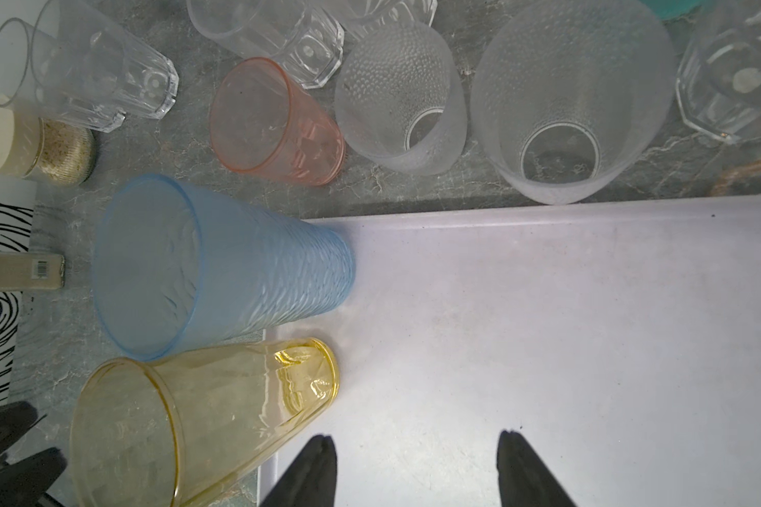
- If you want to line up with the tray near [673, 338], is it a left or a right move?
- Right
- Determine whether the gripper is lined up with the blue tumbler near [212, 269] to a tolerance of 4 cm. Reply YES or NO.
- NO
- From the camera, how far is the blue tumbler near [212, 269] (centimetres)?
- Around 15.1 cm
- So how far away from us is the tray near [673, 338] in this picture (centimetres)?
- Around 20.0 cm
